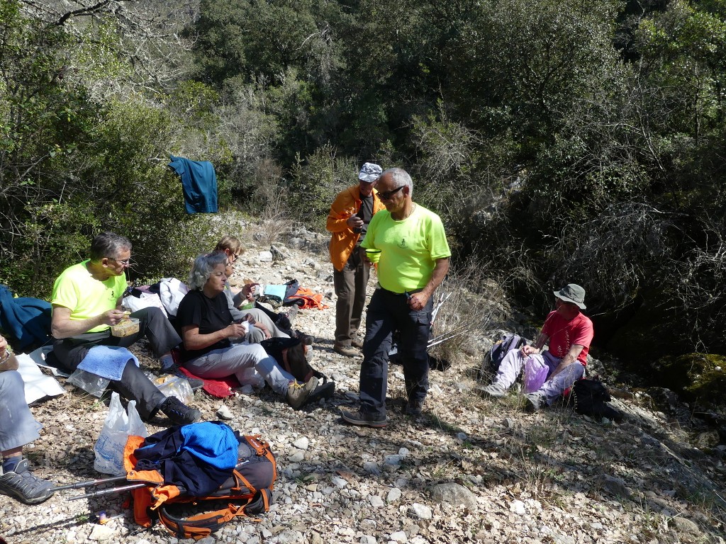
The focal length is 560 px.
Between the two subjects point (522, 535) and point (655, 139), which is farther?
point (655, 139)

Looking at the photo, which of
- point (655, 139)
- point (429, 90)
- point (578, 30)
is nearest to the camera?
point (655, 139)

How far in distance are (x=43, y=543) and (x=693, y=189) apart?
333 inches

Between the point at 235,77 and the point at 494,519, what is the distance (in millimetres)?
19776

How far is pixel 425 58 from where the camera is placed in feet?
56.3

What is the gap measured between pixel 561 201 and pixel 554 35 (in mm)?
3592

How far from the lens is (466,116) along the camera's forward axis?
1318 centimetres

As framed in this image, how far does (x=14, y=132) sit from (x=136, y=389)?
319 cm

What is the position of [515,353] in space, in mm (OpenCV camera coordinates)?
(1372, 739, 5074)

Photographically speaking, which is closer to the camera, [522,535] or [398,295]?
[522,535]

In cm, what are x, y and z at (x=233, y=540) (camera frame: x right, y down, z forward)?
(-63, 131, 274)

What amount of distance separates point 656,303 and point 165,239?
670cm

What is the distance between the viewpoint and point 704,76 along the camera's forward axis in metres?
8.46

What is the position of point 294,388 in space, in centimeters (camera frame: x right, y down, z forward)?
(-49, 84, 406)

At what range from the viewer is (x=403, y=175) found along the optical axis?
3529 mm

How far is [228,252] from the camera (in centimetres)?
504

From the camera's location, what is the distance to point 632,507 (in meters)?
3.40

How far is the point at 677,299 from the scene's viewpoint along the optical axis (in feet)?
24.6

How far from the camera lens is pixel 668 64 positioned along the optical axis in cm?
949

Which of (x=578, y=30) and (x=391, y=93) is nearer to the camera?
(x=578, y=30)

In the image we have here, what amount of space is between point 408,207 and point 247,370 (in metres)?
1.74

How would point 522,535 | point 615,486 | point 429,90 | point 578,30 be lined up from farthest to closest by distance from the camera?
point 429,90 → point 578,30 → point 615,486 → point 522,535

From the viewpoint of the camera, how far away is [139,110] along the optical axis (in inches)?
270
